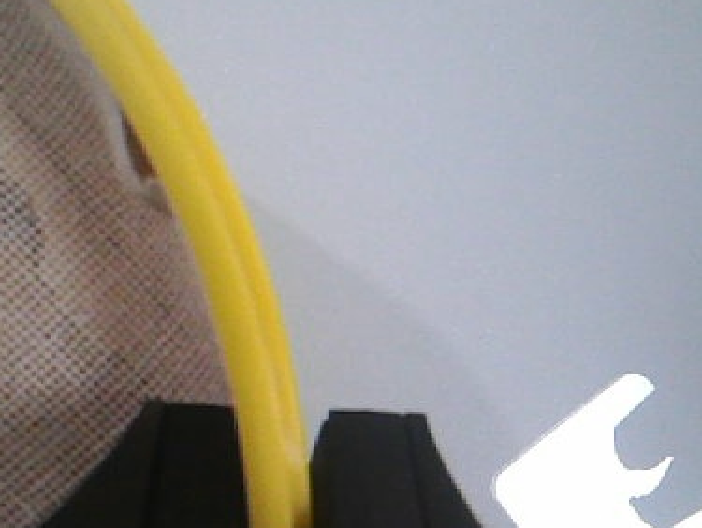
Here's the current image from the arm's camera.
> Checking: how far is the surface at (240, 244) from the surface at (49, 324)?
A) 1.2in
B) 2.4in
B) 2.4in
> Measure how far the surface at (639, 467) and the surface at (124, 319) are from each other.
A) 6.0in
B) 12.6in
A) 6.0in
> which one is more distant the surface at (648, 263) or the surface at (124, 319)
A) the surface at (124, 319)
B) the surface at (648, 263)
B) the surface at (648, 263)
> Which is closest to the camera between the surface at (540, 15) and the surface at (197, 332)?
A) the surface at (540, 15)
B) the surface at (197, 332)
B) the surface at (197, 332)
